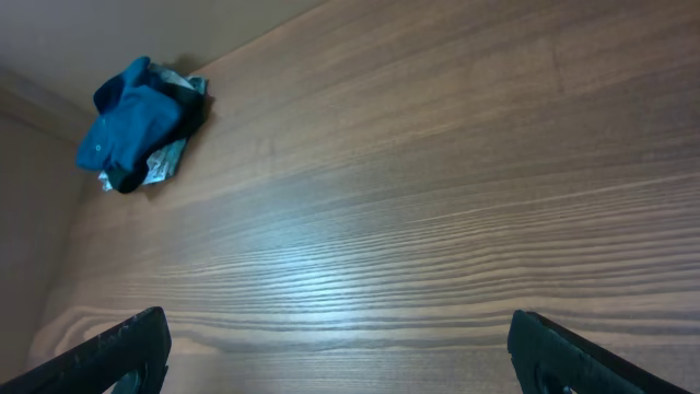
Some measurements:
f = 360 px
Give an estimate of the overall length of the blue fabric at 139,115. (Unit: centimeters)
Roughly 25.7 centimeters at its longest.

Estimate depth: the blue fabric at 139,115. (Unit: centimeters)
Looks like 71.3 centimeters.

